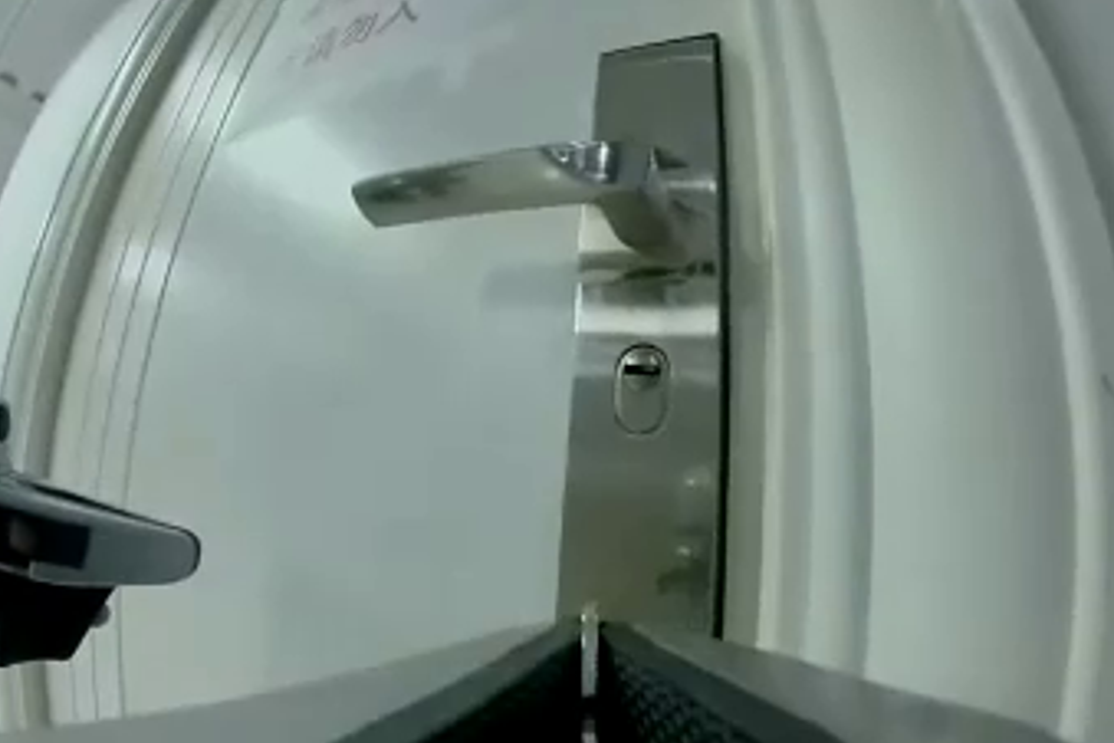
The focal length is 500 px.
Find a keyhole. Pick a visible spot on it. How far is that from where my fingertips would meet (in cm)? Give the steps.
Where the fingertips would meet: at (563, 626), depth ≈ 10.7 cm
Keyhole: at (642, 383), depth ≈ 21.3 cm
Forward = object depth - fingertip depth = 21.3 - 10.7 = 10.6 cm
Right of the fingertips ≈ 2.8 cm
Down from the fingertips ≈ -5.7 cm
Total distance = √(forward² + right² + down²) = √(10.6² + 2.8² + (-5.7)²) = 12.4 cm
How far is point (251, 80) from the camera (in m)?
0.432
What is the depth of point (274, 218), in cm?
34.4
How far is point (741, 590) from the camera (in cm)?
18.5
